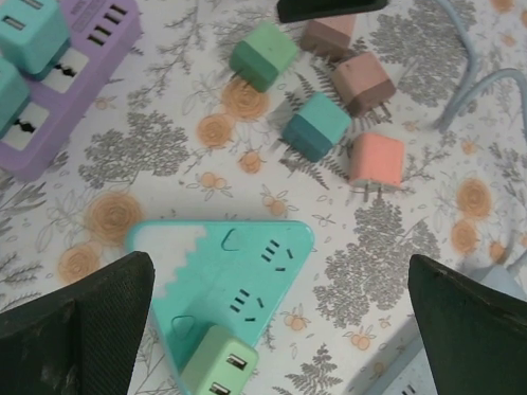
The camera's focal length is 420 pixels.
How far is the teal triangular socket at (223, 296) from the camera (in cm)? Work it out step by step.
Real size ≈ 11.0 cm
Opposite edges: (154, 321), (300, 269)
Apparent size = √((300 - 154)² + (321 - 269)²) = 155 px
Depth = focal length · real size / apparent size = 420 · 11.0 / 155 = 29.8 cm
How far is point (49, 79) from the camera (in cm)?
29.0
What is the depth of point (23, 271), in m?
0.29
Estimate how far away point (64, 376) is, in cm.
9.0
